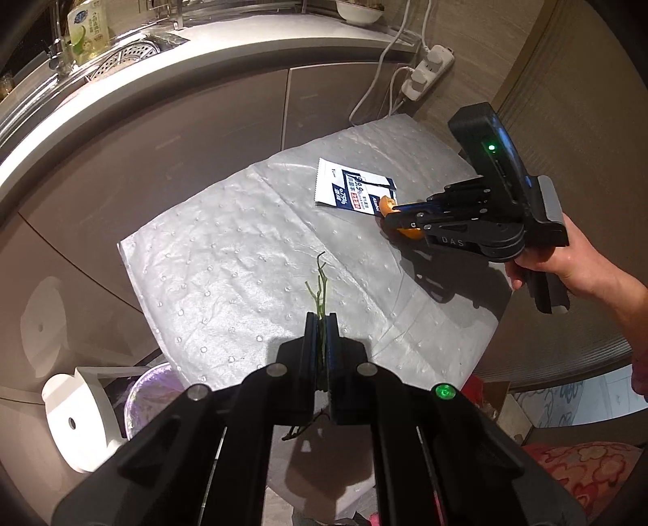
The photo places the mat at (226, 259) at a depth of 250 mm.
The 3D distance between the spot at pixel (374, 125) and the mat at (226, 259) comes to 362 mm.
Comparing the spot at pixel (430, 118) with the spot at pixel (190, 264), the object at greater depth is the spot at pixel (430, 118).
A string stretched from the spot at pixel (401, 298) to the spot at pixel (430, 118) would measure 497 mm.
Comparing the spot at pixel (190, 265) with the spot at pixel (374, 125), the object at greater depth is the spot at pixel (374, 125).
